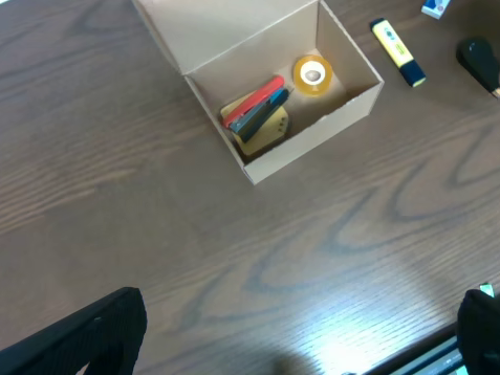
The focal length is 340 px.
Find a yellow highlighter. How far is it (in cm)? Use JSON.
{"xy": [413, 74], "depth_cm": 48.2}
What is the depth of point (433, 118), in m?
0.487
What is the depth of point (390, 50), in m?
0.493
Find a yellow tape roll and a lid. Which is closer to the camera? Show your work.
Yellow tape roll: at (312, 70), depth ~ 48.7 cm
Lid: at (201, 25), depth ~ 41.5 cm
Depths: 41.5 < 48.7
Answer: lid
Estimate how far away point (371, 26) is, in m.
0.511
